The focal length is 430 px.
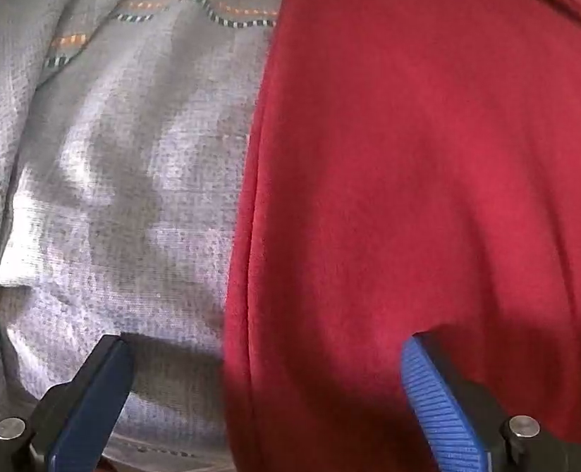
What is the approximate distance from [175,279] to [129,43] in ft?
0.29

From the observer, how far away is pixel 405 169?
140 mm

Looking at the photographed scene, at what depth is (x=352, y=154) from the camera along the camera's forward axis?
0.14 meters

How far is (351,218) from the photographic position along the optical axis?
12.8 centimetres

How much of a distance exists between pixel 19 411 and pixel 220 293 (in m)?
0.08

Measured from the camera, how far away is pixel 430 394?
0.10 metres

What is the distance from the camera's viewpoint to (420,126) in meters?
0.15

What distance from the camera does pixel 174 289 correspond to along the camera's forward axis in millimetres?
113

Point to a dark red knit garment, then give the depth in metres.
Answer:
(459, 180), 0.143 metres

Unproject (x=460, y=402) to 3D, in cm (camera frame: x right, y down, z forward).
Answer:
(3.6, 3.5, 8.4)

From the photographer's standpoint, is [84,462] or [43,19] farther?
[43,19]

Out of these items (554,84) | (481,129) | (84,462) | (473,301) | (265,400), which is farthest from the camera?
(554,84)

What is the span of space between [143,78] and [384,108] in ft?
0.27

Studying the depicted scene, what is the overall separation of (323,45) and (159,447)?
0.473ft

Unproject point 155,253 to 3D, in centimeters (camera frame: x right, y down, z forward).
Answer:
(-3.5, 0.5, 11.4)

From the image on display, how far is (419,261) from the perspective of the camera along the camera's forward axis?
0.13 meters

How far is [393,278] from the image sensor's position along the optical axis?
0.12 metres

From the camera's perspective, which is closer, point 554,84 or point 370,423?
point 370,423
